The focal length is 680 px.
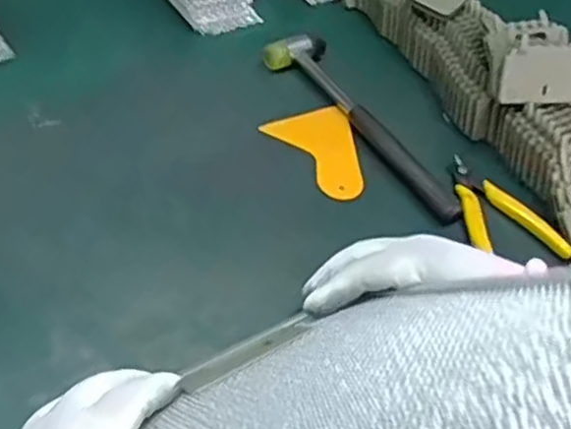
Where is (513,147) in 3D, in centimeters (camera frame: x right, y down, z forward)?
(19.5, -5.8, 58.0)

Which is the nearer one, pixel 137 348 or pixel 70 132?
pixel 137 348

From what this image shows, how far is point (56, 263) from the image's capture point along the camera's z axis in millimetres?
473

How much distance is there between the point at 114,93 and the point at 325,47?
0.679ft

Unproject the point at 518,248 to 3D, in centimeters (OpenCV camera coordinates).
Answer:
(18.9, 2.8, 54.8)

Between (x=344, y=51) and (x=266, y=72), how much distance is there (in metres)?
0.085

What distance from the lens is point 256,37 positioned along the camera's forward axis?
662 millimetres

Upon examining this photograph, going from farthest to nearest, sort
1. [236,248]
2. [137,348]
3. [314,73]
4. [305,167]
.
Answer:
[314,73] → [305,167] → [236,248] → [137,348]

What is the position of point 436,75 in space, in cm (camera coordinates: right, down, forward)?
(14.2, -13.1, 63.8)

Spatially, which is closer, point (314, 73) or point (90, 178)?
point (90, 178)

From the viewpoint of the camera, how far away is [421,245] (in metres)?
0.415

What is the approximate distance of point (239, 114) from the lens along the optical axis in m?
0.592

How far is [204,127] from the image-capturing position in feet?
1.892

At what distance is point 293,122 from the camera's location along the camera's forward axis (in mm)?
584

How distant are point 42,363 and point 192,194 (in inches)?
6.78

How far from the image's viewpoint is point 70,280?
46.7cm

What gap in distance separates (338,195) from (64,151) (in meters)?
0.220

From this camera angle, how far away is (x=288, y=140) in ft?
1.895

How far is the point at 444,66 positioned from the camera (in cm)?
62.3

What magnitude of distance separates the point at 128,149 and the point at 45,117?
74 millimetres

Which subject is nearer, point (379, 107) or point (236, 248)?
point (236, 248)

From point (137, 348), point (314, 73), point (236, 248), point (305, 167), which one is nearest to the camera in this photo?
point (137, 348)

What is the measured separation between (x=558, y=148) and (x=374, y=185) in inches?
6.18
